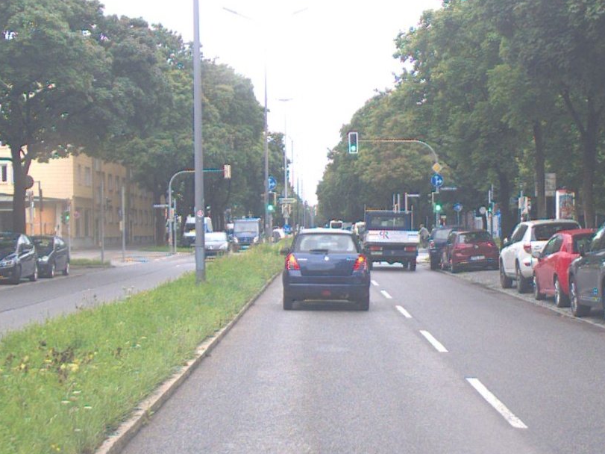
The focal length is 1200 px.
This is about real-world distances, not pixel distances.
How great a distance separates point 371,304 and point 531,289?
647 centimetres

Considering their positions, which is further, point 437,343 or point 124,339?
point 437,343

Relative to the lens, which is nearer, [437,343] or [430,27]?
[437,343]

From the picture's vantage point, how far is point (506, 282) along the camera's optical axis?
31797 mm

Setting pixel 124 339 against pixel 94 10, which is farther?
pixel 94 10

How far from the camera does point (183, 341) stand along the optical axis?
12985 millimetres

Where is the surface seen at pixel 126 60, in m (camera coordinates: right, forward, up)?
(-7.06, 48.62, 6.36)

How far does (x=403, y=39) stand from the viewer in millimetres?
49982

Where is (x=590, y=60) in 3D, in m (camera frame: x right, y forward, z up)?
(6.29, 26.08, 3.45)

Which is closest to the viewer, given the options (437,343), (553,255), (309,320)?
(437,343)

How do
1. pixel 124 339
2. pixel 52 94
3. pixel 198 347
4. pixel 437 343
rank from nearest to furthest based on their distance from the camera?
pixel 124 339 < pixel 198 347 < pixel 437 343 < pixel 52 94

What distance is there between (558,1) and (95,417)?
60.9 ft

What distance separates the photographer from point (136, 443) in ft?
28.1

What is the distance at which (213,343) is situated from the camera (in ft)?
49.9

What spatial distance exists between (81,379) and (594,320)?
1330 cm

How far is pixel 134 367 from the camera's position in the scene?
34.6 feet

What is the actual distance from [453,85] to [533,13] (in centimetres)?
1728

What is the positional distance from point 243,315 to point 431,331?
3.62 metres

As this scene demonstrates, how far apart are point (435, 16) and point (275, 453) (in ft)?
134

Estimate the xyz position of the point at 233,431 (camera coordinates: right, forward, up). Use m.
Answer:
(-0.52, 9.19, -1.48)

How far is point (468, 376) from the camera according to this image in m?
12.8

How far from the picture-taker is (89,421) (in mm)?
7675

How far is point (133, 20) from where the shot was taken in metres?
51.9
